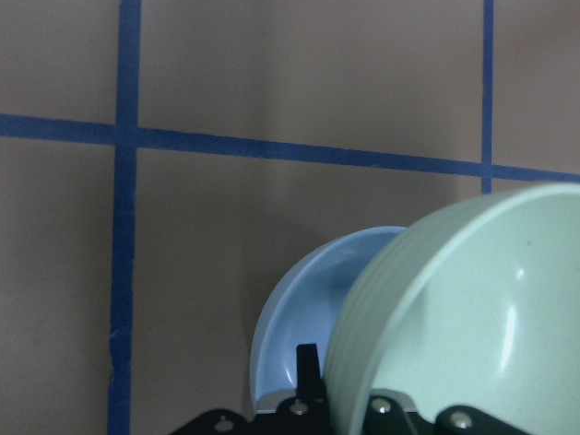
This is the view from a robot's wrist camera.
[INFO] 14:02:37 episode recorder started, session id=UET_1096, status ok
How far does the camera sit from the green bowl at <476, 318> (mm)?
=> 161 millimeters
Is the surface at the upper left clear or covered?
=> The surface at the upper left is clear, with nothing resting on it.
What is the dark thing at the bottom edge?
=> It is the black gripper, with metal screws visible on it.
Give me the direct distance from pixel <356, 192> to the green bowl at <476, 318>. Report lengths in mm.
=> 117 millimeters
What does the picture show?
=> A black gripper is at a pale green bowl-like dish in front of a light blue one, over a brownish surface marked with dark blue grid lines.
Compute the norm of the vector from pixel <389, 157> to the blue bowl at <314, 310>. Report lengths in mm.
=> 108 millimeters
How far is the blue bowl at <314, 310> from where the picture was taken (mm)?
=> 233 millimeters
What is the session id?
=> UET_1096
